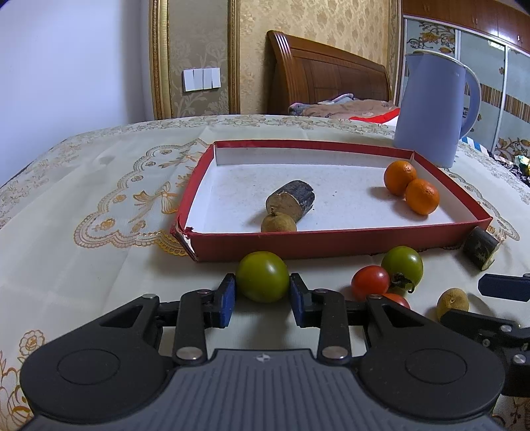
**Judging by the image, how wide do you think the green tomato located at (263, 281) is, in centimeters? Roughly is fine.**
3 cm

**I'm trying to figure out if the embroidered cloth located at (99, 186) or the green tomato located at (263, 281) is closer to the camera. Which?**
The green tomato

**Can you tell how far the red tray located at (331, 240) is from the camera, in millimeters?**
176 mm

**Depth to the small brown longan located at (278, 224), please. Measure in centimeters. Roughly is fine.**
19 cm

